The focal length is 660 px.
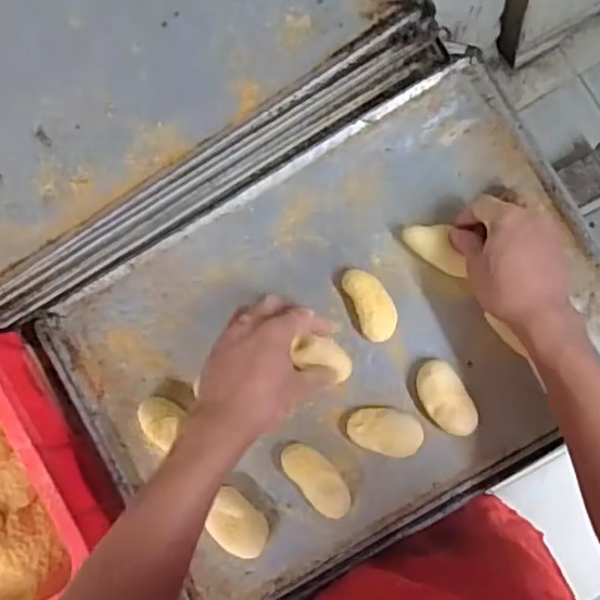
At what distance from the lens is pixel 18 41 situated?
594mm

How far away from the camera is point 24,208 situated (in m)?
0.579

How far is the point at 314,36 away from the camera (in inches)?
21.35

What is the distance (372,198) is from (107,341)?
27.5 centimetres

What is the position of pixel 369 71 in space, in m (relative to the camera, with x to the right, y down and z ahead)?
(0.059, -0.185, 0.549)

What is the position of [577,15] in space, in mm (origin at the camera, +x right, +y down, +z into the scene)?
(626, -634, 1459)

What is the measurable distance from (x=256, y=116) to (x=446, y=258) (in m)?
0.194

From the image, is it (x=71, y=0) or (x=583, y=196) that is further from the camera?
(x=583, y=196)

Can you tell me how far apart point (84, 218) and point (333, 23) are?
25.4cm

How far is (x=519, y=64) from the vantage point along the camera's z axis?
1.516 meters

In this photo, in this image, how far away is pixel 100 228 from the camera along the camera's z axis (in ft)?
1.866

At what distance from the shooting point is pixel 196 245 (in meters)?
0.620

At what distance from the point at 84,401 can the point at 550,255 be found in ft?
1.400

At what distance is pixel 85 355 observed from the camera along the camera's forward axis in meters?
0.630

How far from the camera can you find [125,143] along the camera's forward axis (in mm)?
566

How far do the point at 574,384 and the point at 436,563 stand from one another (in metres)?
0.204

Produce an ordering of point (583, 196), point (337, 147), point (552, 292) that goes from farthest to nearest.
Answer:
point (583, 196) > point (337, 147) > point (552, 292)

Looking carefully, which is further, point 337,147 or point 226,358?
point 337,147

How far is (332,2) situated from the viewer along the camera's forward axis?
21.28 inches

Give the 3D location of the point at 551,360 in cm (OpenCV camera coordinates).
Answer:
(17.8, 4.3, 44.5)

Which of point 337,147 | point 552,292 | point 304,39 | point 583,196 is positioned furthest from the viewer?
point 583,196

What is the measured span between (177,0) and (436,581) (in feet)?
1.668

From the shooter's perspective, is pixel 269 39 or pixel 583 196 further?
pixel 583 196
